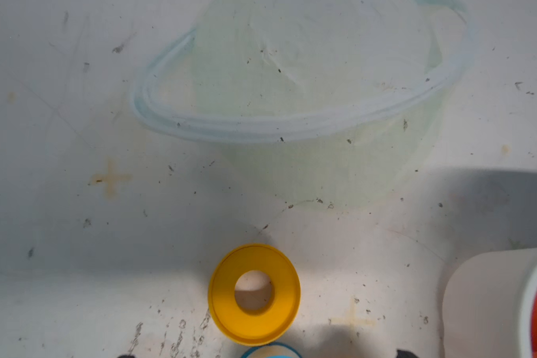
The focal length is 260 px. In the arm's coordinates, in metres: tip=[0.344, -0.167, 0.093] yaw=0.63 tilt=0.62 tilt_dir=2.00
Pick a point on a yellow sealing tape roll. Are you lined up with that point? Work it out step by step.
Yellow sealing tape roll: pixel (249, 327)
Going straight down, the gripper lands at: (248, 312)
Offset right in the picture ≈ 0.001 m
Offset up in the picture ≈ -0.008 m
Picture right, in the arm's axes = (cos(yaw), sin(yaw)) = (cos(0.63), sin(0.63)) = (0.808, 0.589)
Picture up, in the arm's axes = (-sin(yaw), cos(yaw)) = (-0.589, 0.808)
Move = offset right × picture right + offset up × picture up = 0.001 × (0.808, 0.589) + (-0.008) × (-0.589, 0.808) = (0.006, -0.006) m
Target = tip + move = (0.344, -0.167) + (0.006, -0.006) = (0.350, -0.173) m
Length of the move = √(0.006² + (-0.006)²) = 0.008 m
Lined up (within 0.02 m)? 0.008 < 0.02, so yes
